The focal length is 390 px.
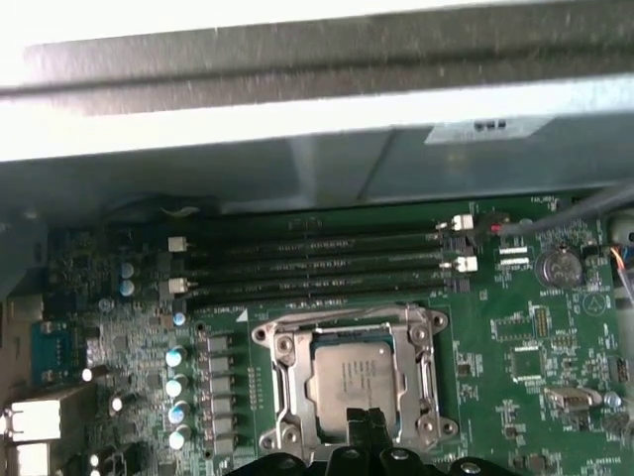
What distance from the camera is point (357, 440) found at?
10.7 cm

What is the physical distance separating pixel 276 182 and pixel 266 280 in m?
0.063

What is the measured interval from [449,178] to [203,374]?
0.511 feet

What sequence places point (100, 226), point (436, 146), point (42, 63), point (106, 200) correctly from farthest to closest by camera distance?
point (100, 226)
point (106, 200)
point (436, 146)
point (42, 63)

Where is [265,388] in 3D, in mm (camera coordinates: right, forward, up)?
(-27, 205, -76)

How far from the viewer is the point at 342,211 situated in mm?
211

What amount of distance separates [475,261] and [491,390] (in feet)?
0.235

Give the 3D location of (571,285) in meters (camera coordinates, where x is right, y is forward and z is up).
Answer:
(0.132, 0.202, -0.022)

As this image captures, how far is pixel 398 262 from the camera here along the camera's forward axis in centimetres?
20.8

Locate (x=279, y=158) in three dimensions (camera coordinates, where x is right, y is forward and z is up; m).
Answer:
(-0.013, 0.130, 0.028)

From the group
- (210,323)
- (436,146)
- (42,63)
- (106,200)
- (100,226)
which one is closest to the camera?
(42,63)

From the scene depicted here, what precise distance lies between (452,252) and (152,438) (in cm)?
18.5

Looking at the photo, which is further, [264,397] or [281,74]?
[264,397]

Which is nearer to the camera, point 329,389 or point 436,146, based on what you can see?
point 436,146

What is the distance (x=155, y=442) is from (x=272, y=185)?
0.490 ft

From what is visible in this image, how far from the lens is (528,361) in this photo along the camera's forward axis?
206 millimetres

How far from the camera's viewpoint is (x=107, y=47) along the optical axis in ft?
0.201

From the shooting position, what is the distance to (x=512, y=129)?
0.106 m

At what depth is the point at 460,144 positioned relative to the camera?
0.381ft

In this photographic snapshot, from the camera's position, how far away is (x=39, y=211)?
0.164 meters

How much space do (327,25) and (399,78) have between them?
1.4cm

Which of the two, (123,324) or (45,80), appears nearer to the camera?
(45,80)

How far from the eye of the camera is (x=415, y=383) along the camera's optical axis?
19.8 centimetres
